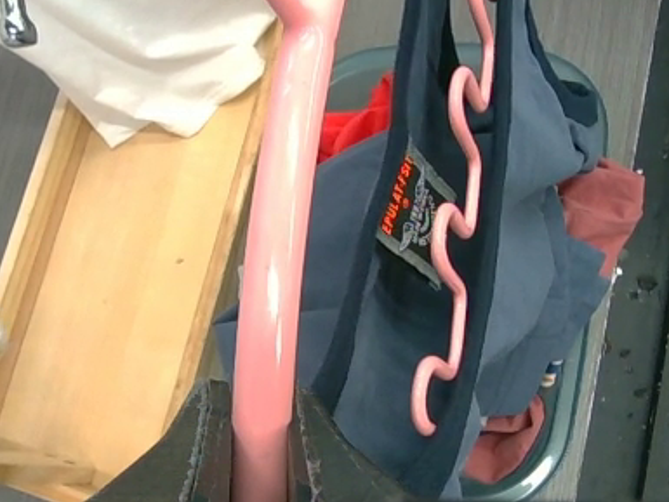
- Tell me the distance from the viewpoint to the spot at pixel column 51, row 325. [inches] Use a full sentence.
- The depth of the spot at pixel column 51, row 325 is 26.1 in.
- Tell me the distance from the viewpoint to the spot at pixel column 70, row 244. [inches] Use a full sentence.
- The depth of the spot at pixel column 70, row 244 is 27.1 in.
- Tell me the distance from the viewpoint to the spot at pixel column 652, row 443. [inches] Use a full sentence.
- The depth of the spot at pixel column 652, row 443 is 20.3 in.
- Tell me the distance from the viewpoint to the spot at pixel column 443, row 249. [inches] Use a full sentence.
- The depth of the spot at pixel column 443, row 249 is 8.6 in.
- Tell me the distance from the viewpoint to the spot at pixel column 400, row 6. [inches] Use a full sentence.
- The depth of the spot at pixel column 400, row 6 is 27.2 in.
